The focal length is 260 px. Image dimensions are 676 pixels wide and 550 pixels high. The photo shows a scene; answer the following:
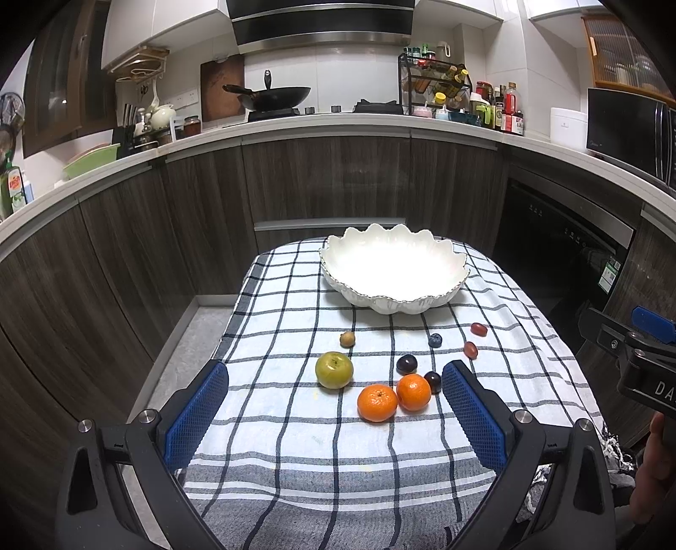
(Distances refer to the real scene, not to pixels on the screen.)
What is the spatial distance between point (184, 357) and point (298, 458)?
3.061 ft

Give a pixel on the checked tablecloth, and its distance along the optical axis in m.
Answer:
[296, 444], 0.251 m

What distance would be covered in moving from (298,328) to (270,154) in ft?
2.222

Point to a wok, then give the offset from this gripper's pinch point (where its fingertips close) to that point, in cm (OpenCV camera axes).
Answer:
(275, 97), offset (-24.2, -80.1, 69.1)

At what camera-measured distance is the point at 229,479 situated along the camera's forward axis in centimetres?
20.7

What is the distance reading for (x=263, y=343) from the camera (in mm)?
384

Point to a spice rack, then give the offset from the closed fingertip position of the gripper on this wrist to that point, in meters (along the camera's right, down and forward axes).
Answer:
(433,78), offset (0.468, -1.032, 0.741)

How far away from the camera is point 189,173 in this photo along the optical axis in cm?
81.7

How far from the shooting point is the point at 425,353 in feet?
1.177

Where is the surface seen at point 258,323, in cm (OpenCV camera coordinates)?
(-13.0, 5.9, 42.2)

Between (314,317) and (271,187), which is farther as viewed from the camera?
(271,187)

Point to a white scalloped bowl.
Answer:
(395, 271)

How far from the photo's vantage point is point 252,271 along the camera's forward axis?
1.792ft

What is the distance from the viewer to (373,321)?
425mm

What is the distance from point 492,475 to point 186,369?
1.053 meters

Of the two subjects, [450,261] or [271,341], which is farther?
[450,261]

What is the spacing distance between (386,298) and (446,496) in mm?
274

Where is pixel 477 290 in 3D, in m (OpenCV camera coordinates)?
(0.288, 0.006, 0.471)

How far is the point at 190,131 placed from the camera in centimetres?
107.1

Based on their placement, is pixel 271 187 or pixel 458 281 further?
pixel 271 187

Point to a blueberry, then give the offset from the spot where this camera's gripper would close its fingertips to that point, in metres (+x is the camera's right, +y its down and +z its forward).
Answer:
[434,339], offset (0.149, 0.043, 0.233)

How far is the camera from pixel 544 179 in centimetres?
55.8

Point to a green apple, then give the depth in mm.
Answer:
(334, 369), 297 mm
